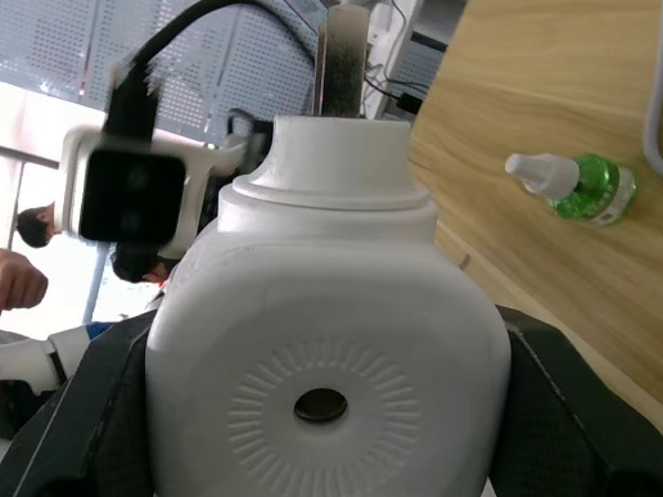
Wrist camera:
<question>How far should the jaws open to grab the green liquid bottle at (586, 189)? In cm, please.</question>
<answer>4.0 centimeters</answer>
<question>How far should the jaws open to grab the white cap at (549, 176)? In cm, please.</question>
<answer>2.6 centimeters</answer>
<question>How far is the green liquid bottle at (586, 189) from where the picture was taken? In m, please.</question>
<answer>0.328 meters</answer>
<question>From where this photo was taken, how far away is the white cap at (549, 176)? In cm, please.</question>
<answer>32.7 centimeters</answer>
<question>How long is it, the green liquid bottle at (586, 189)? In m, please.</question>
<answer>0.086 meters</answer>
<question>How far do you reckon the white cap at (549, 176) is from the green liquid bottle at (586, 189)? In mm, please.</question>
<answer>27 millimeters</answer>
